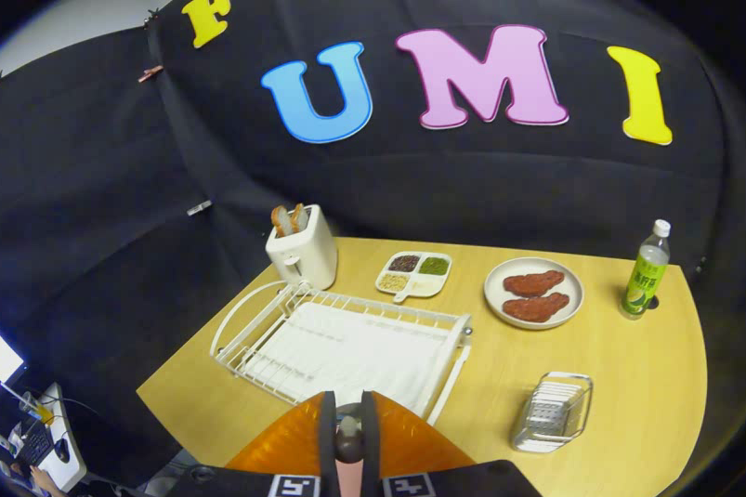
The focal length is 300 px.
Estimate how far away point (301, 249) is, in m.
0.65
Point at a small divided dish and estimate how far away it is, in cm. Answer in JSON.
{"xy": [407, 277], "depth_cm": 66.8}
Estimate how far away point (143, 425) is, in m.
0.89
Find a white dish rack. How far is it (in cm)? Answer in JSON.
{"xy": [337, 342], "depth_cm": 55.5}
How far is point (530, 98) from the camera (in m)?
0.47
